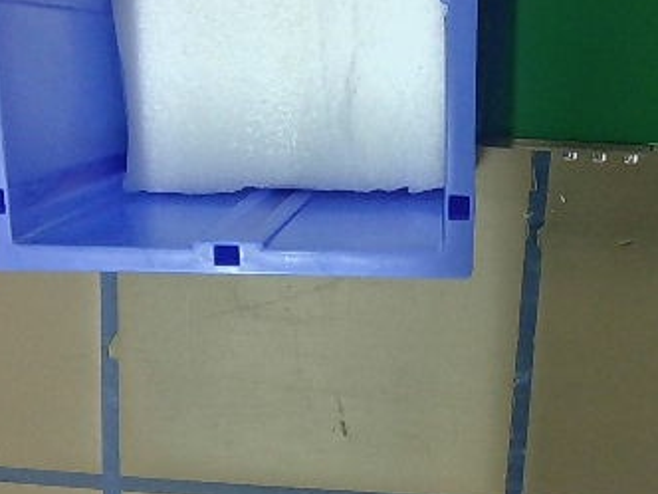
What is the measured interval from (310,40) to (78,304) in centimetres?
20.9

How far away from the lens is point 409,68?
1.511ft

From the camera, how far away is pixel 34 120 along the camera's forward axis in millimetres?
410

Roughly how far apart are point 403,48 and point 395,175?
0.06 m

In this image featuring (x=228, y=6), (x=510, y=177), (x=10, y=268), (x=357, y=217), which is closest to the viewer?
(x=10, y=268)

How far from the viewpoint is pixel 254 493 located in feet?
1.83

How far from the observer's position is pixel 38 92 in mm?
413

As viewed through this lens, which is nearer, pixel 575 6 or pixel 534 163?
pixel 575 6

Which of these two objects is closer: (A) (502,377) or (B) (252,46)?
(B) (252,46)

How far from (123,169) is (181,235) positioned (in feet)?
0.35

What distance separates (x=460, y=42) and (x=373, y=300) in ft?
0.67

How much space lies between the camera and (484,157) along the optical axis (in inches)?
19.61

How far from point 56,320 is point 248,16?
0.21 m

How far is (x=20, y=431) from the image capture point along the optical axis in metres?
0.57

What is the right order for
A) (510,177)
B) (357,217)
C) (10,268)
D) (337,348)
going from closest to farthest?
(10,268), (357,217), (510,177), (337,348)

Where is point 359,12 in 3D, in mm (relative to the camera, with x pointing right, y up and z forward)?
(15, 117, 458)

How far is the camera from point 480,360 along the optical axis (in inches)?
20.58

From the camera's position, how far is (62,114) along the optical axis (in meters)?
0.43

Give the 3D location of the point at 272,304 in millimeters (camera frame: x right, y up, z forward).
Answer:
(-32, -33, 532)

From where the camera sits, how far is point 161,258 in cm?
38.7

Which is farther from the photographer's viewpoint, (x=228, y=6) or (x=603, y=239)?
(x=603, y=239)

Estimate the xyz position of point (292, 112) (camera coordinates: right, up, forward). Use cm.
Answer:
(-1.8, 6.9, 47.3)

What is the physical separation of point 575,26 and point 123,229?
22.4 cm
